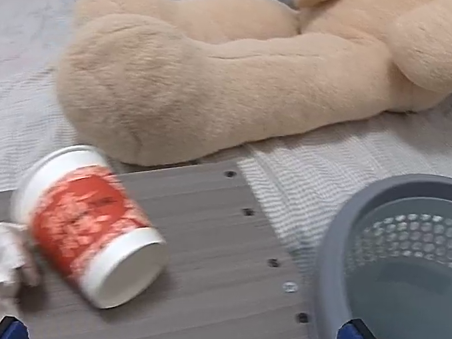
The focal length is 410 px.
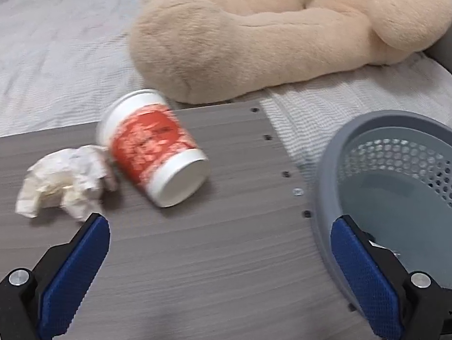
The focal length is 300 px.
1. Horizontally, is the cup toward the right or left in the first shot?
left
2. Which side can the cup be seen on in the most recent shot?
left
